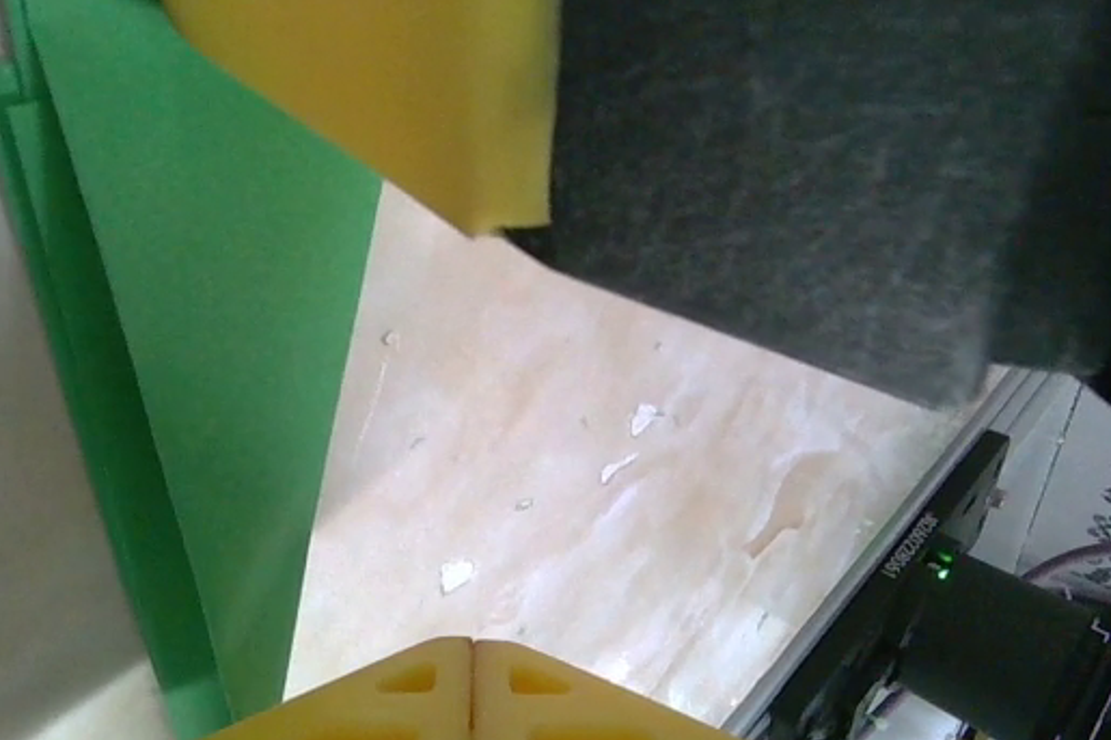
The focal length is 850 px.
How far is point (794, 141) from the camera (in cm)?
4.9
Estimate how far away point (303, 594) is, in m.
0.109
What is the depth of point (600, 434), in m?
0.147
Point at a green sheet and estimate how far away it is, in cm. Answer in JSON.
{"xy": [193, 231], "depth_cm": 7.9}
